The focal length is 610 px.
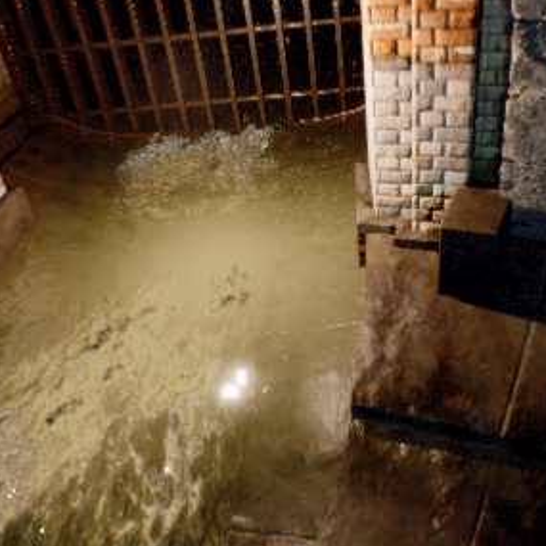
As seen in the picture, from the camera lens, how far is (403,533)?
8.92 ft

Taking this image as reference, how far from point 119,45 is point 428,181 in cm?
431

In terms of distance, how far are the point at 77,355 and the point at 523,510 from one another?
3.09 metres

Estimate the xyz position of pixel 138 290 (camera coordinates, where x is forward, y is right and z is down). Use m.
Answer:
(5.01, -1.08, 0.15)

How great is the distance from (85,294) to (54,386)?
1070 millimetres

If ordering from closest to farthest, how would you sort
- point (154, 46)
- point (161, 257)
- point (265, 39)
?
point (161, 257) → point (154, 46) → point (265, 39)

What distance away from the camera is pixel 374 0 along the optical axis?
11.6ft

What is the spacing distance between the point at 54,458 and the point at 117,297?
1592 millimetres

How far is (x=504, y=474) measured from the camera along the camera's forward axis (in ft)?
9.50

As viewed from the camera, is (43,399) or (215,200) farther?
(215,200)

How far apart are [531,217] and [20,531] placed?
3.38 meters

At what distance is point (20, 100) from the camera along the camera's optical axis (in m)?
7.09

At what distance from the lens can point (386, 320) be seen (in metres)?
3.68

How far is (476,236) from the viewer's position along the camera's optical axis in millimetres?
3382

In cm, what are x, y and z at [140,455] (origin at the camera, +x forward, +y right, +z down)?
(358, -77, 107)

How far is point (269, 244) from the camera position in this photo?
5.33 m

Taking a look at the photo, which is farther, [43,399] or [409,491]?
[43,399]

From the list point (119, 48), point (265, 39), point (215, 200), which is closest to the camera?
point (215, 200)

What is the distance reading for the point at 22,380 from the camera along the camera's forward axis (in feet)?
13.8

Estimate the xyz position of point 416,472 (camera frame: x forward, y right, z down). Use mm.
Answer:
(2976, 711, 985)

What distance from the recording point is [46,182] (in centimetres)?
641

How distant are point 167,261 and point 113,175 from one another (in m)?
1.83

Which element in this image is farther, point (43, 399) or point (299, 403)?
point (43, 399)
